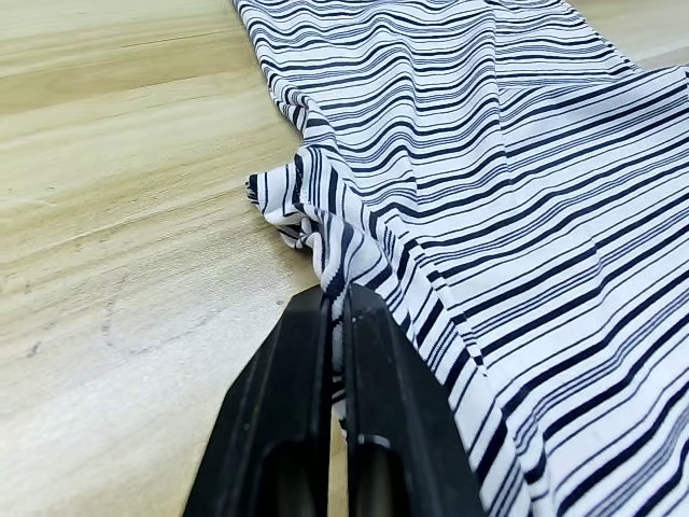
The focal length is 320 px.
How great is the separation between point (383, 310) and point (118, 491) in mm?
101

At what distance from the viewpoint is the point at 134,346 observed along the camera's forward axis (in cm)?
11.8

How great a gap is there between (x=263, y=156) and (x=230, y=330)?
9.0 centimetres

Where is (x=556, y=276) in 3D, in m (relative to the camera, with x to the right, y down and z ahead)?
(0.102, 0.000, 0.159)

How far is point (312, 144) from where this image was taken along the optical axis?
0.540ft

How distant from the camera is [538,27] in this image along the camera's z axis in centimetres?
26.9

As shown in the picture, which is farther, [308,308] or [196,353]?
[196,353]

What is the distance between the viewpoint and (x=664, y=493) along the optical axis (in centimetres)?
12.7

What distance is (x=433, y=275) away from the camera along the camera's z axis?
0.14 meters

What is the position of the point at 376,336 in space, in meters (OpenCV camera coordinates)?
(0.006, 0.013, 0.070)

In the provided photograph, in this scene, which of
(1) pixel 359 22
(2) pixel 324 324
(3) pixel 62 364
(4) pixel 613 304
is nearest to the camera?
(2) pixel 324 324

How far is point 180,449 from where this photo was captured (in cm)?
10.8

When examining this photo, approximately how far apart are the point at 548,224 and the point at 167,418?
19.3 cm

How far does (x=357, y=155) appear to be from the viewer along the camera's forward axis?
0.564 feet

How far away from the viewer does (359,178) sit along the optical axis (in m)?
0.17

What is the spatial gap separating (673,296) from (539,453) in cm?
12.1

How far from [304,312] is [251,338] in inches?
2.26

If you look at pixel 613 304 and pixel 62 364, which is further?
pixel 613 304

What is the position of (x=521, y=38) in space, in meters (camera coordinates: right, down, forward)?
(0.137, -0.187, 0.255)

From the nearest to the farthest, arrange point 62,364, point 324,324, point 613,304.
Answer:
point 324,324 < point 62,364 < point 613,304

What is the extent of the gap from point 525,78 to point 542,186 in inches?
4.07

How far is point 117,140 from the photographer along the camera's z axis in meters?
0.15

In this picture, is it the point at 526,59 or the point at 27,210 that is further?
the point at 526,59
